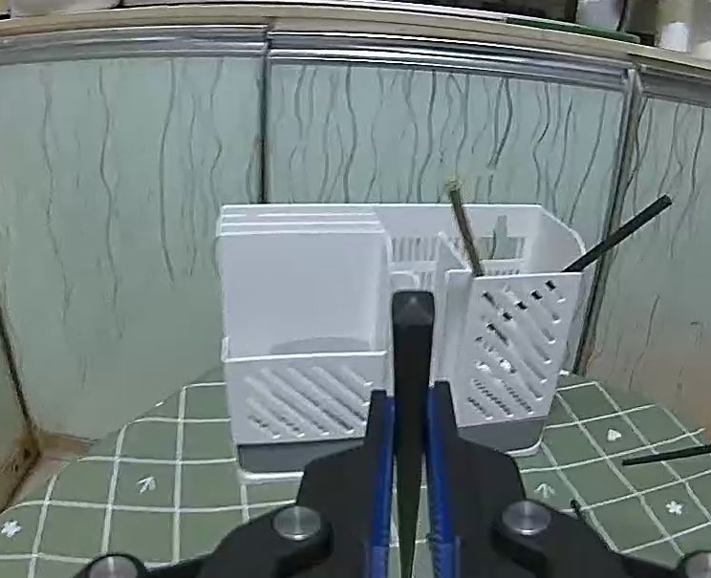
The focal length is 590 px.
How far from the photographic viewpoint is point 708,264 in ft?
2.376

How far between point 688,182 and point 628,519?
0.490 metres

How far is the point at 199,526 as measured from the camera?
1.209 ft

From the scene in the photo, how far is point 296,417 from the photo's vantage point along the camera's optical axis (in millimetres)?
391

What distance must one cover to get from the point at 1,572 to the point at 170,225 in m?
0.529

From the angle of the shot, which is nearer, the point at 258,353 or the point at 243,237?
the point at 243,237

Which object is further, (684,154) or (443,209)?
(684,154)

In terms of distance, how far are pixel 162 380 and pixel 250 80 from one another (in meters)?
0.469

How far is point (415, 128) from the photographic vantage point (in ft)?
2.254

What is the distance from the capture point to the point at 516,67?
64.6cm

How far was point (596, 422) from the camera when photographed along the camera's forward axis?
0.490 metres

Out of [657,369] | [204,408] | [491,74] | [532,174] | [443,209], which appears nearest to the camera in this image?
[443,209]

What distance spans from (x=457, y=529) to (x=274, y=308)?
12.01 inches

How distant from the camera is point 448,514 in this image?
8.1cm

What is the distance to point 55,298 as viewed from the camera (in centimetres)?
81.6

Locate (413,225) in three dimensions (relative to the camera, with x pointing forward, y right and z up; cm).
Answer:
(42.8, 4.2, 4.6)

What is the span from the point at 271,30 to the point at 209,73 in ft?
0.303

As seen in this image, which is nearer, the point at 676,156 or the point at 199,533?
the point at 199,533

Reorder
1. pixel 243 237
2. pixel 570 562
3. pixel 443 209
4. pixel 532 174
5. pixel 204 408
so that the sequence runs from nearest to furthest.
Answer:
1. pixel 570 562
2. pixel 243 237
3. pixel 443 209
4. pixel 204 408
5. pixel 532 174

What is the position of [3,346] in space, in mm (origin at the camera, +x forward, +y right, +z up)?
(860, -594, -100)

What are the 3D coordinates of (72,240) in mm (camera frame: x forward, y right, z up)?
(772, -407, 66)

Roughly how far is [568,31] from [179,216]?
22.35 inches

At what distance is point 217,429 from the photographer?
46.2 centimetres
